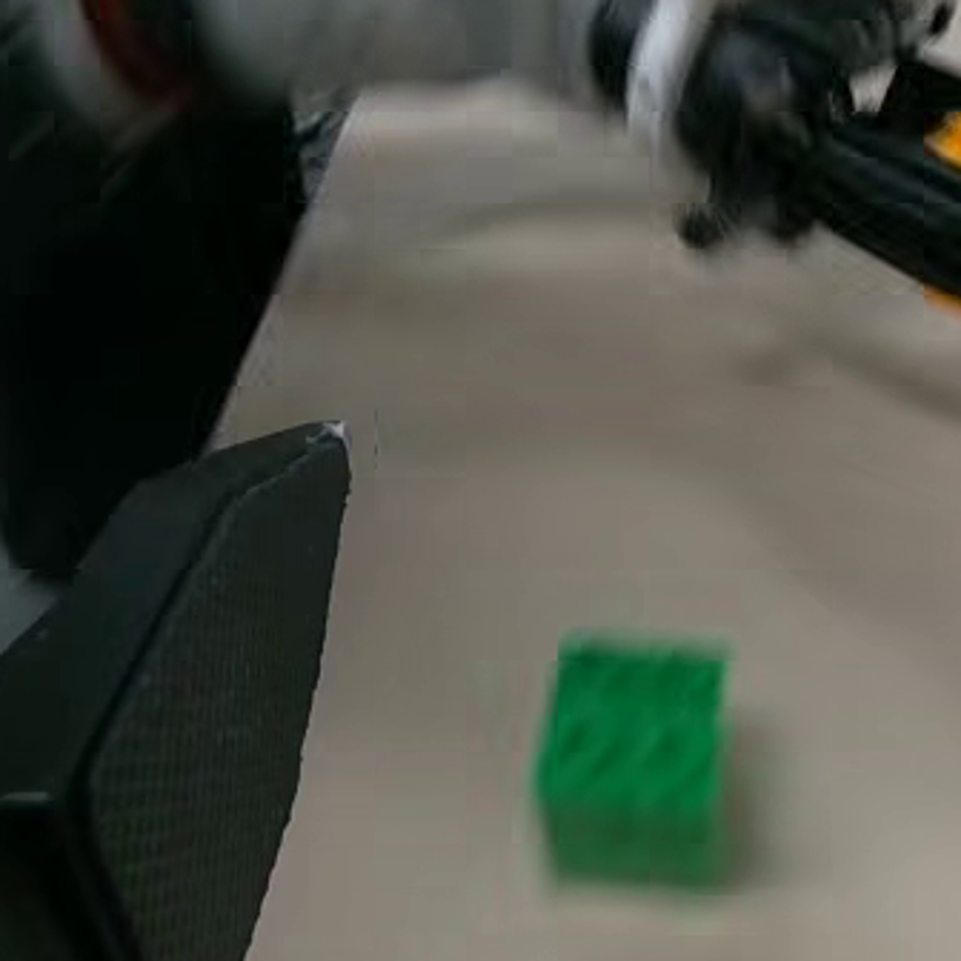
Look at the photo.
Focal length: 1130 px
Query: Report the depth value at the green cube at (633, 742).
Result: 7.4 in
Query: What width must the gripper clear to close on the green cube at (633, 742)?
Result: 1.2 in
